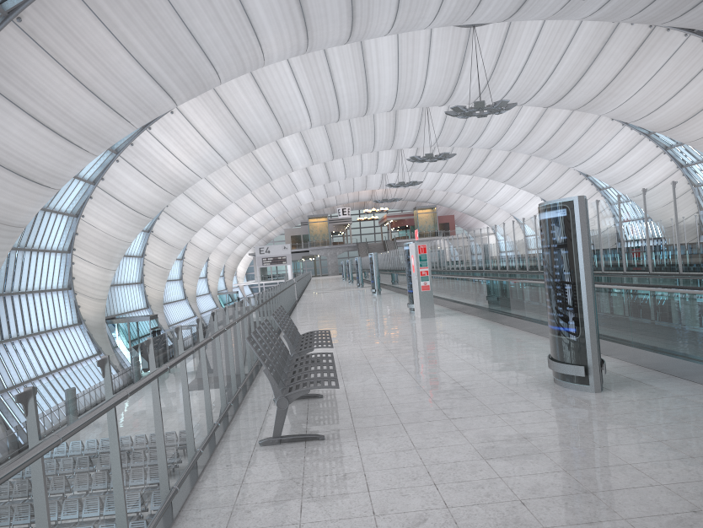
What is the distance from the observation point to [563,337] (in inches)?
291

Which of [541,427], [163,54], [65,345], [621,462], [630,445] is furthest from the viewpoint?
[65,345]

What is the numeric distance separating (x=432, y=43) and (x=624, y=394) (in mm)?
38859

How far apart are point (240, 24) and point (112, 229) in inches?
884

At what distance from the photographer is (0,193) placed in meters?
28.6

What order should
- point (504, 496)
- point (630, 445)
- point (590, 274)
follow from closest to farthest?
point (504, 496)
point (630, 445)
point (590, 274)

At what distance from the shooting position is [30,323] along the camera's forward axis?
3911 centimetres

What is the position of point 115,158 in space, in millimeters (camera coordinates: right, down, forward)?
(-13542, -6013, 43020)

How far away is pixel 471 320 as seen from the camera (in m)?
16.2

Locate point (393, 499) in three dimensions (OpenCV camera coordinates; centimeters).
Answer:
(25, 140, 444)

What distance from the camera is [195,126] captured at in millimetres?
44097

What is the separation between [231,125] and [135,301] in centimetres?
2312

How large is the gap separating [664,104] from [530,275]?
3636 centimetres

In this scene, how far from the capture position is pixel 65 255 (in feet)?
146

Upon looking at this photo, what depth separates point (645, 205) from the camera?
37.8 feet

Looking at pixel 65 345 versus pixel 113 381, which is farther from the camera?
pixel 65 345

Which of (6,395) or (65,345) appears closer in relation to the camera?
(6,395)

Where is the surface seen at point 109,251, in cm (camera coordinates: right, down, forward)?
(-1534, -77, 4755)

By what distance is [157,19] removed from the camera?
2623cm

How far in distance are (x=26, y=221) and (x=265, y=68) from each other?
1663 centimetres

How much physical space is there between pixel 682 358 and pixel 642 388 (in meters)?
0.67

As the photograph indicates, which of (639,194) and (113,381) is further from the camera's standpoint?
(639,194)

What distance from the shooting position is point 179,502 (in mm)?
4722
